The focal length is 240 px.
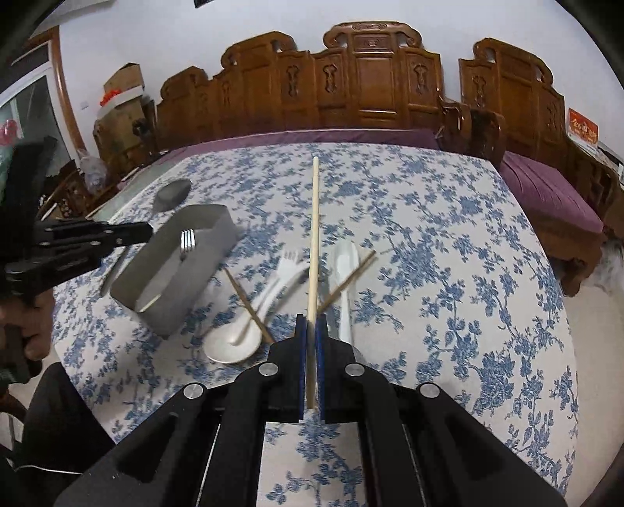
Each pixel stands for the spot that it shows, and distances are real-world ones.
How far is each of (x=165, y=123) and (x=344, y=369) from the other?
2.234 meters

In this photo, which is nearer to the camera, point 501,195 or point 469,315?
point 469,315

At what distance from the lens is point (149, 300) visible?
302mm

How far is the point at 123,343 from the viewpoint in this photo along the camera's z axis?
251mm

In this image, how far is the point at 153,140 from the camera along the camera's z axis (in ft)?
5.089

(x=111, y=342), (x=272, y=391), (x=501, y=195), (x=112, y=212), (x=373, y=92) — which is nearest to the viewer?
(x=272, y=391)

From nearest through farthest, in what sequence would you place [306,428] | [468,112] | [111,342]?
[306,428]
[111,342]
[468,112]

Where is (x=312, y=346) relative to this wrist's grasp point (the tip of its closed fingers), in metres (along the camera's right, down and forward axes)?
(0.000, 0.006, -0.010)

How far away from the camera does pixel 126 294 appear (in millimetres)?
285

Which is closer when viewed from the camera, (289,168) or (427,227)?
(427,227)

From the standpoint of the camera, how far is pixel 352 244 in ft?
0.975

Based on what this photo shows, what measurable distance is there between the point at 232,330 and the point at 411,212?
315 mm

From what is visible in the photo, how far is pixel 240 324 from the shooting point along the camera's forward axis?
24.5 cm

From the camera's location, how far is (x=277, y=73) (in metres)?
1.075

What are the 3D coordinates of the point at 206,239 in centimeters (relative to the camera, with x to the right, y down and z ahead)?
(-13.9, -3.1, 29.8)

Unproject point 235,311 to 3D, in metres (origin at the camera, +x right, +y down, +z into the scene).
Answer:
(-0.090, 0.057, 0.273)

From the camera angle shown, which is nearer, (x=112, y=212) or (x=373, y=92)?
(x=112, y=212)

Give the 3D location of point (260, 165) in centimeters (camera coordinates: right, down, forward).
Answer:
(-13.3, -25.9, 58.8)

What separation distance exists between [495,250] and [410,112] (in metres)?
1.046

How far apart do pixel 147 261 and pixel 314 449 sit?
1.150 ft

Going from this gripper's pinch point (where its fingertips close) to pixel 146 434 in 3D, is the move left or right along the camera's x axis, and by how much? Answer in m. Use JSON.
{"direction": "left", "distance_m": 0.047}

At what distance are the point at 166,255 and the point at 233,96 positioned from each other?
140.6 cm

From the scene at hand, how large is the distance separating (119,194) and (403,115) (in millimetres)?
1385

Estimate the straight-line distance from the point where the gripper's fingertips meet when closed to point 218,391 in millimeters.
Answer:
68

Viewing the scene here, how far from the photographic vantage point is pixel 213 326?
0.262 metres

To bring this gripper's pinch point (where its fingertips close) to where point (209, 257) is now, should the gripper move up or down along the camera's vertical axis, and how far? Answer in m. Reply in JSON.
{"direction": "up", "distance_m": 0.044}

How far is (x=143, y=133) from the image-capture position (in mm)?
1362
